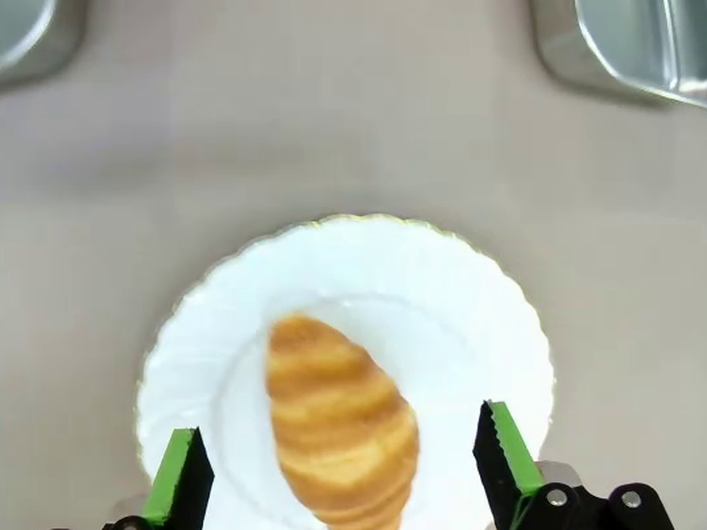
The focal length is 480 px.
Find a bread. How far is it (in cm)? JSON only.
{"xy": [343, 427], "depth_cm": 20.5}
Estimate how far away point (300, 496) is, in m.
0.219
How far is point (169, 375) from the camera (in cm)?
22.4
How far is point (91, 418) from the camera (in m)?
0.239
